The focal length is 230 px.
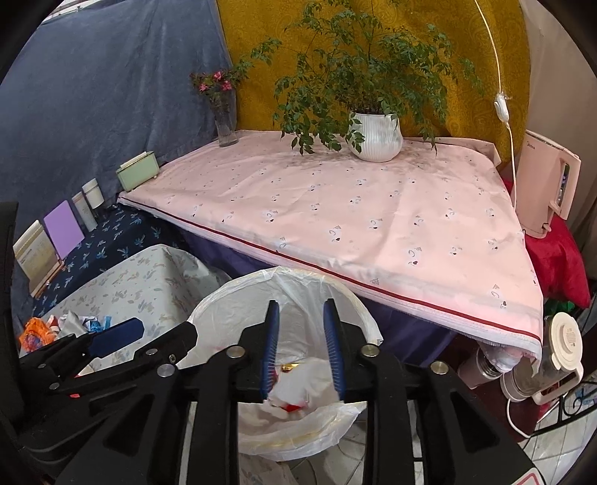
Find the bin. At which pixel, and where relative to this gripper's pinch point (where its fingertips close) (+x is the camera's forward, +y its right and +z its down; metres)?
(231, 287), offset (0.200, -0.102, 0.018)

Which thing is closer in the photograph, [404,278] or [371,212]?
[404,278]

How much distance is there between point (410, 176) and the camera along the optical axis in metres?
0.490

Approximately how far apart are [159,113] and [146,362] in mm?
1211

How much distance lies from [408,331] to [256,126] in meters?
1.142

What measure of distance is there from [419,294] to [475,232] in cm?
19.2

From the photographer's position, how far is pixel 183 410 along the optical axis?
2.40 inches

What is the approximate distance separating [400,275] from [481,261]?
14.2 cm

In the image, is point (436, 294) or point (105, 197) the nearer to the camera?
point (436, 294)

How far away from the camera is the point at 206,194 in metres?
0.543

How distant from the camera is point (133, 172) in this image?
0.740m

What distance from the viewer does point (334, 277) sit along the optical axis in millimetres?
310

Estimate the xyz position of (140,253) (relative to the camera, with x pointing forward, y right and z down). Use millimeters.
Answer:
(470, -391, 6)

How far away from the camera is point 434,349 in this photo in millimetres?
476

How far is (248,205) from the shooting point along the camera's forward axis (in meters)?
0.455

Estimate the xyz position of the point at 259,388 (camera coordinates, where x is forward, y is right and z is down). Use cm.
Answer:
(6.6, -1.4, 4.6)

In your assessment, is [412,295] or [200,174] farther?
[200,174]

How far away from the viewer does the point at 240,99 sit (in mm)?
970
